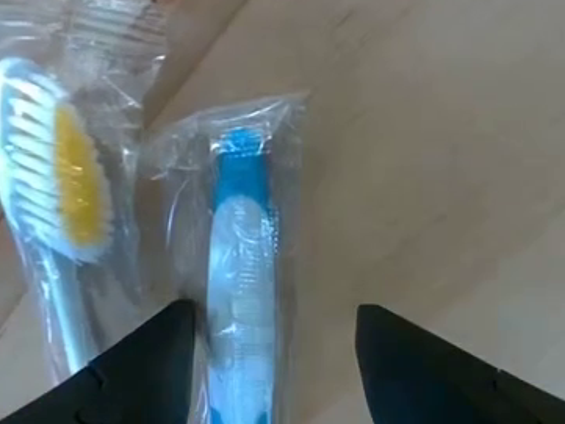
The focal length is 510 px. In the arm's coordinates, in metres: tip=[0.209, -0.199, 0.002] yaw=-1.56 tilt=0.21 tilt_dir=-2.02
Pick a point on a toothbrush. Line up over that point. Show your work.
Toothbrush: at (241, 246)
Where the gripper would land: (272, 328)
Gap right in the picture ≈ -0.009 m
Gap up in the picture ≈ 0.025 m
Picture right, in the arm's axes = (cos(yaw), sin(yaw)) = (cos(-1.56), sin(-1.56)) = (0.011, -1.000)
Picture up, in the arm's axes = (-sin(yaw), cos(yaw)) = (1.000, 0.011)
Move = gap right × picture right + gap up × picture up = -0.009 × (0.011, -1.000) + 0.025 × (1.000, 0.011) = (0.025, 0.009) m
Target = tip + move = (0.209, -0.199) + (0.025, 0.009) = (0.234, -0.190) m
Length of the move = √(0.025² + 0.009²) = 0.027 m
Lined up already (within 0.02 m)? 0.027 ≥ 0.02, so no
